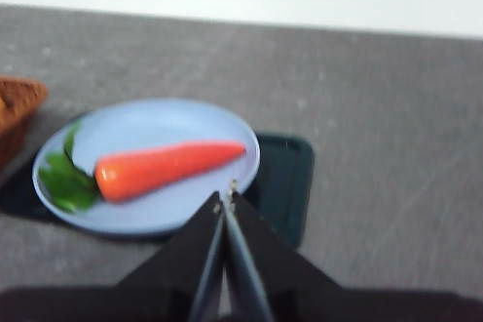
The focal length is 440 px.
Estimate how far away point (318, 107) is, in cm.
51.7
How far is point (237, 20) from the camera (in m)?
0.78
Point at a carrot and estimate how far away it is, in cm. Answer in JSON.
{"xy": [125, 175], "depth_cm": 35.4}
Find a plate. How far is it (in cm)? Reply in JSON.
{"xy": [160, 121], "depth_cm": 47.1}
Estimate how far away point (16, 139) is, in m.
0.43
